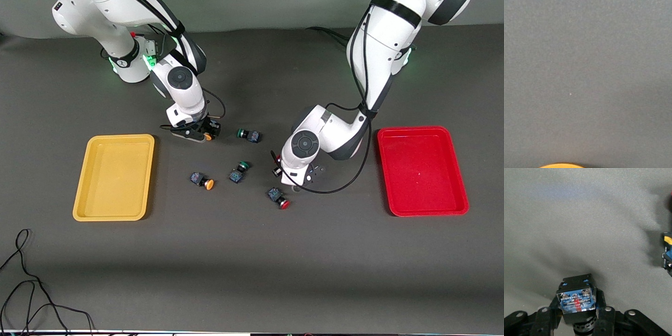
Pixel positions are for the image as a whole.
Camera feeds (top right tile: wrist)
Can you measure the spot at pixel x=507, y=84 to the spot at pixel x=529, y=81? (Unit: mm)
13 mm

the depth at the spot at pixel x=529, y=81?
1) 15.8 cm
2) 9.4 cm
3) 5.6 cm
1

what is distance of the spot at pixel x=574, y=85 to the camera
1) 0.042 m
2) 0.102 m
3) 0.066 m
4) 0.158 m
4

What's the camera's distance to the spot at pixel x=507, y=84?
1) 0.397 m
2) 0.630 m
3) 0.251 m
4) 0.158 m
4

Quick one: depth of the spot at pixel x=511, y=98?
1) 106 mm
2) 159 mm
2

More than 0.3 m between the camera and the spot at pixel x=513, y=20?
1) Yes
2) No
2

